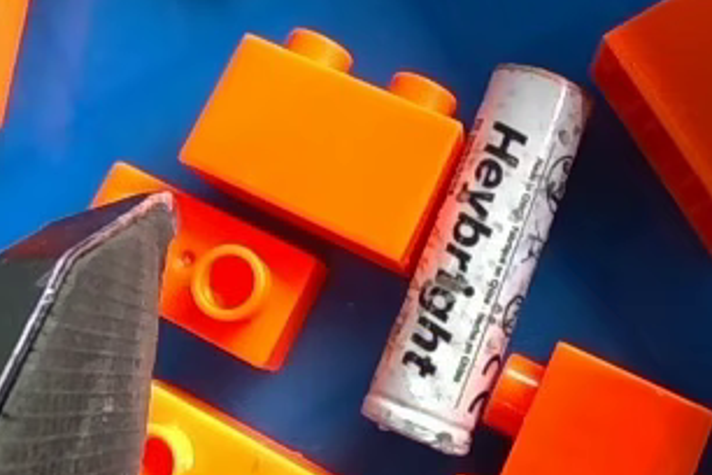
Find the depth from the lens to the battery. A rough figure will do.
Approx. 5 inches
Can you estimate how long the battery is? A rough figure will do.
Approx. 2 inches
